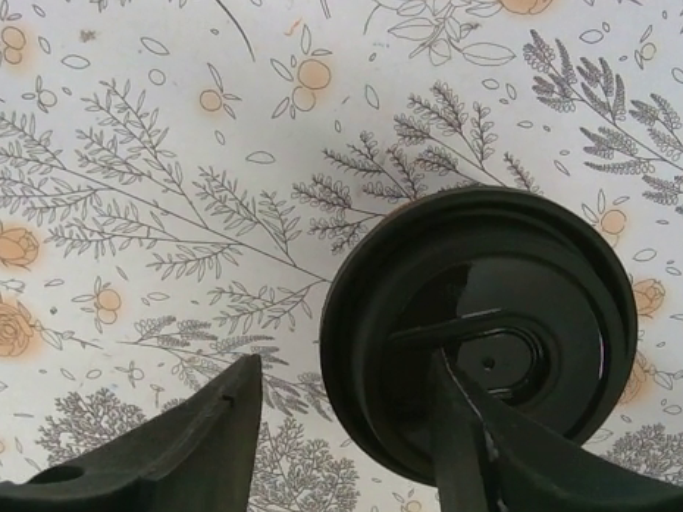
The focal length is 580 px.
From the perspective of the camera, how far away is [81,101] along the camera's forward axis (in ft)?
0.769

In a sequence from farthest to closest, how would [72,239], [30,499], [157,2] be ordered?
[72,239] > [157,2] > [30,499]

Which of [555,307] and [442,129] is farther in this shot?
[442,129]

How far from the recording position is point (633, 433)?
26.7 centimetres

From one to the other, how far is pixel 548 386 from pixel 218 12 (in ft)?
0.592

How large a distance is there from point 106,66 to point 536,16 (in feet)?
0.552

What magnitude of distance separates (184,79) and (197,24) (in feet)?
0.070

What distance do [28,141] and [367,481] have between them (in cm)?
21.3

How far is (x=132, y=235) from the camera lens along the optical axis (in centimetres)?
24.7

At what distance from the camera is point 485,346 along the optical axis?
0.148 meters

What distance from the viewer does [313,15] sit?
226 millimetres

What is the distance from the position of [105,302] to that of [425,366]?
0.541ft

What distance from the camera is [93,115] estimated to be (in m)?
0.236

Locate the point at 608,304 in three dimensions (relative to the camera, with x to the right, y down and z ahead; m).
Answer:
(0.068, 0.012, 0.144)

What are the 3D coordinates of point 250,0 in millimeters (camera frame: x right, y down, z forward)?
(-35, -97, 225)

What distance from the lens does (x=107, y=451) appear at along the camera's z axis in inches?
3.33

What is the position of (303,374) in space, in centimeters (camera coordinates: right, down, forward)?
(-1.7, 5.4, 26.2)

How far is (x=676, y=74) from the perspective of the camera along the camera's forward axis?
0.754 feet

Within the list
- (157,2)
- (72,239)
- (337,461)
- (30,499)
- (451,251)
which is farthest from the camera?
(337,461)

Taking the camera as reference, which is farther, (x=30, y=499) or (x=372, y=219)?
(x=372, y=219)

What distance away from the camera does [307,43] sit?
22.9 centimetres

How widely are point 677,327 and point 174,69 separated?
243mm

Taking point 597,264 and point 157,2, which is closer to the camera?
point 597,264
